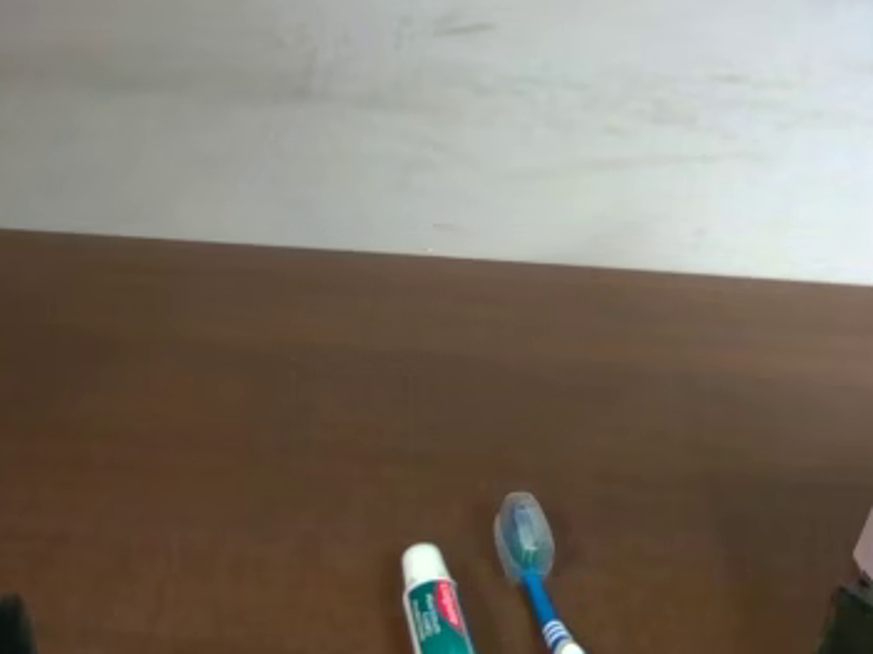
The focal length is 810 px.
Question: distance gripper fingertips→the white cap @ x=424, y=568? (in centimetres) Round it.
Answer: 22

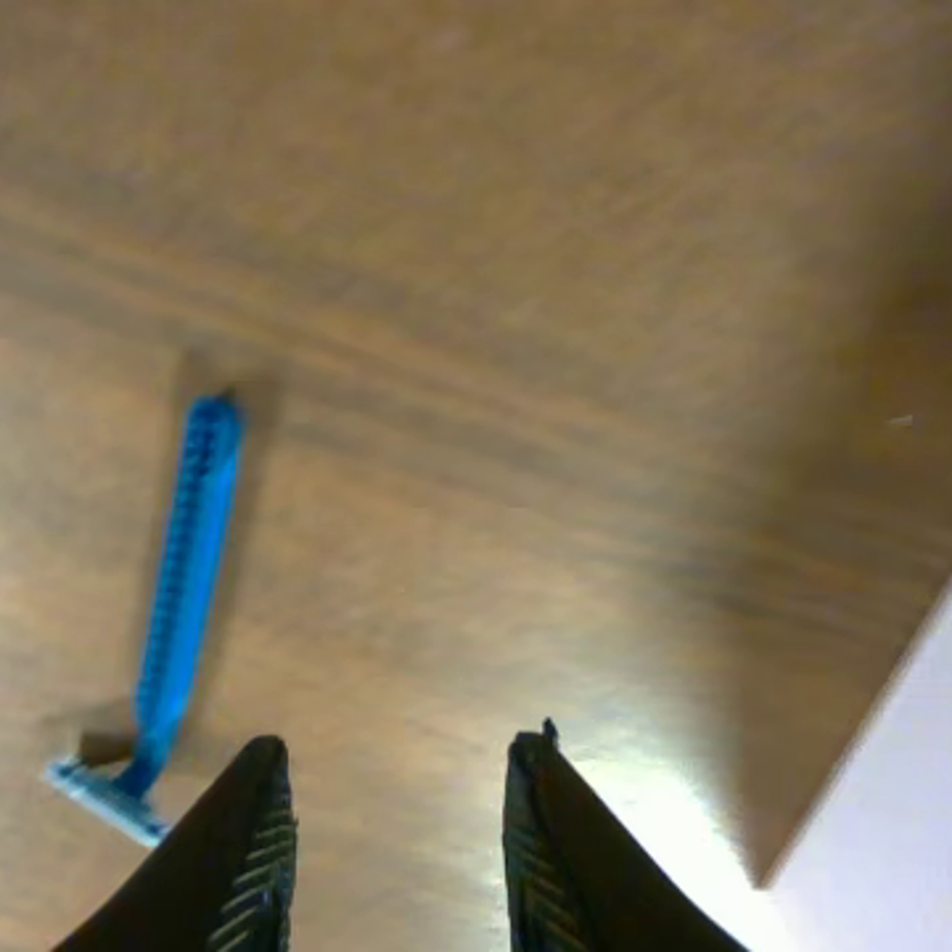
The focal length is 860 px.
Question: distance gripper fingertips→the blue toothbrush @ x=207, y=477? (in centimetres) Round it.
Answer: 12

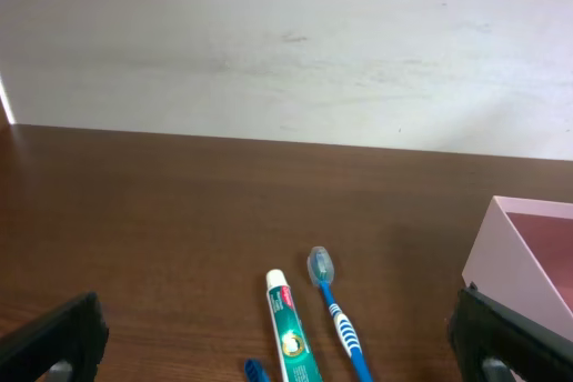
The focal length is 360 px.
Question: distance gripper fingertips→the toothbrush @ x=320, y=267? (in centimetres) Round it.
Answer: 24

